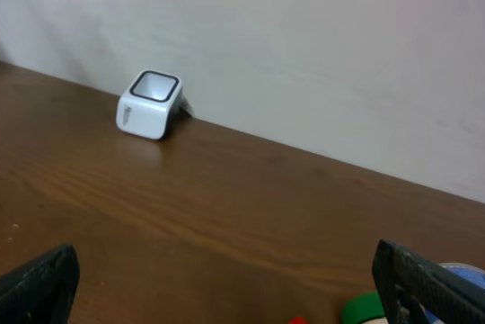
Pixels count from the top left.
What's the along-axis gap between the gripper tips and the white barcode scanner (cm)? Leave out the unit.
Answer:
42
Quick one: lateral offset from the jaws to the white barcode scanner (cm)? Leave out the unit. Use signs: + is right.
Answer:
-12
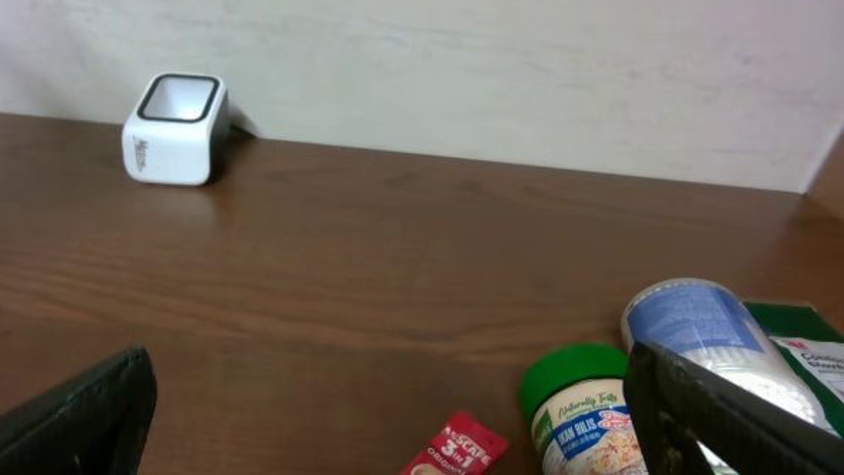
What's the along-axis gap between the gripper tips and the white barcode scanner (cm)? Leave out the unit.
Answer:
39
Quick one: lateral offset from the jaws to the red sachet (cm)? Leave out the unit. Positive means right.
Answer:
5
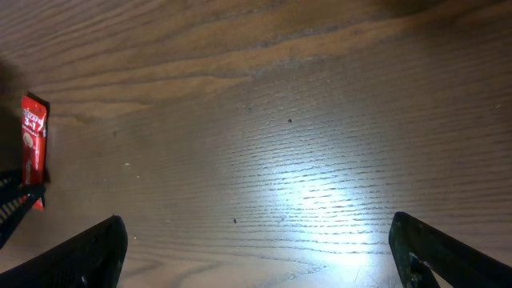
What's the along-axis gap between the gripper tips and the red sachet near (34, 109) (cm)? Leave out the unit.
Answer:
20
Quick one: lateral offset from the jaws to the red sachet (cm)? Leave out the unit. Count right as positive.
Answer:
-25
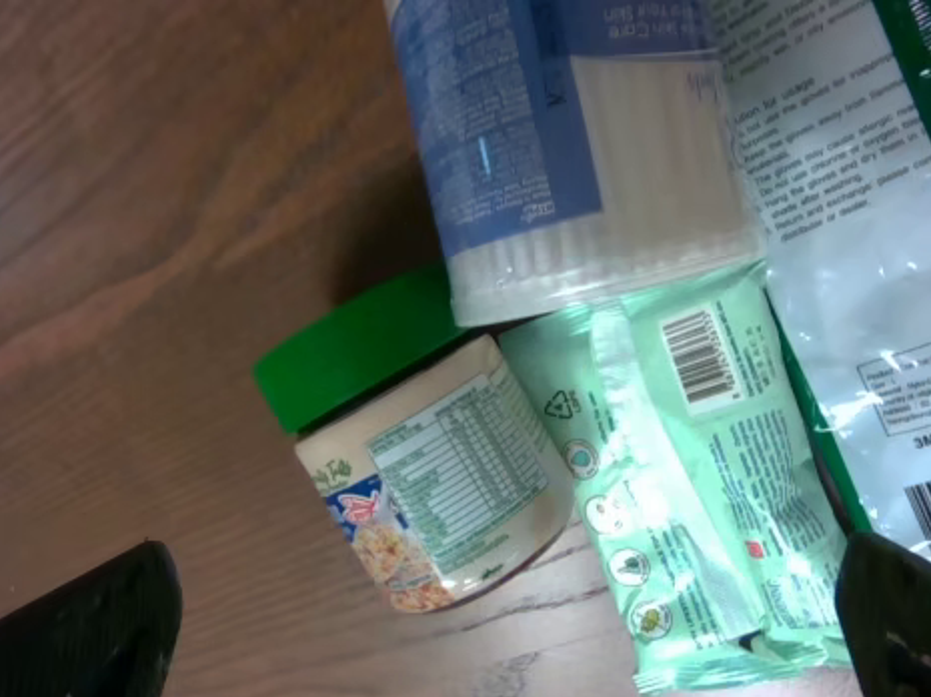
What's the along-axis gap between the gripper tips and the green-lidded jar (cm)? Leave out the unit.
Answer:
7
